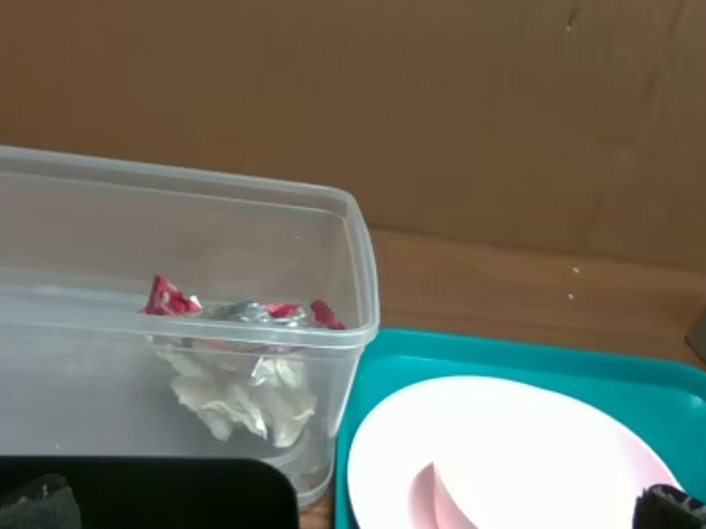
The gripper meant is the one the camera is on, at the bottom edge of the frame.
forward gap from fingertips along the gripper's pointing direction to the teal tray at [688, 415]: 10.6 in
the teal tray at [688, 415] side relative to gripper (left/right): Right
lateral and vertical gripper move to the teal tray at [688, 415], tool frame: Right by 9.4 in, down by 7.3 in
